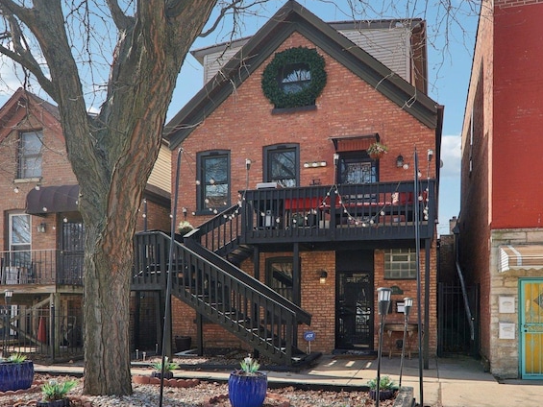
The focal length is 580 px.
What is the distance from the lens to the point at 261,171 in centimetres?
1523

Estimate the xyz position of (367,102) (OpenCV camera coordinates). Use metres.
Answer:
(2.42, -2.55, 14.56)

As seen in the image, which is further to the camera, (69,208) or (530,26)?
(69,208)

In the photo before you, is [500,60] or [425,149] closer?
[500,60]

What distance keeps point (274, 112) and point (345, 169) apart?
2.43 m

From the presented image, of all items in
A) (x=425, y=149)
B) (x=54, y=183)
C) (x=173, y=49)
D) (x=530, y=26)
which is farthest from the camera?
(x=54, y=183)

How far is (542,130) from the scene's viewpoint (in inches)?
438

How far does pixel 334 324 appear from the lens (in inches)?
566

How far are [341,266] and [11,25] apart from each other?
9.46m

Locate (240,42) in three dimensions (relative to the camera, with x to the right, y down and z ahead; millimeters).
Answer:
(-982, -5139, 18454)

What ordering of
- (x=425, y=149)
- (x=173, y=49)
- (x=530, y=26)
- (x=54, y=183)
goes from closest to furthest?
(x=173, y=49), (x=530, y=26), (x=425, y=149), (x=54, y=183)

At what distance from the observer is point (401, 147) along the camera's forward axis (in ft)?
46.4

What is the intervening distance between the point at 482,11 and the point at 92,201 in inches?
378

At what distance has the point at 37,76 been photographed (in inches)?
304

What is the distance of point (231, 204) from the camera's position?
50.3 feet

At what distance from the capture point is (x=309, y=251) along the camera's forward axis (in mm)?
14663

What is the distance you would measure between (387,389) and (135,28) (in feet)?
18.5

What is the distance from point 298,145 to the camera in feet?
49.4

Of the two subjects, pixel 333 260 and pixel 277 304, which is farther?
pixel 333 260

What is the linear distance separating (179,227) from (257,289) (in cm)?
333

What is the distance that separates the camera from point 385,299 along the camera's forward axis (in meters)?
5.77

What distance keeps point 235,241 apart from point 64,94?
702cm

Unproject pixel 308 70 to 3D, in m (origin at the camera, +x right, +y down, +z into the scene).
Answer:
(0.99, -3.51, 15.25)
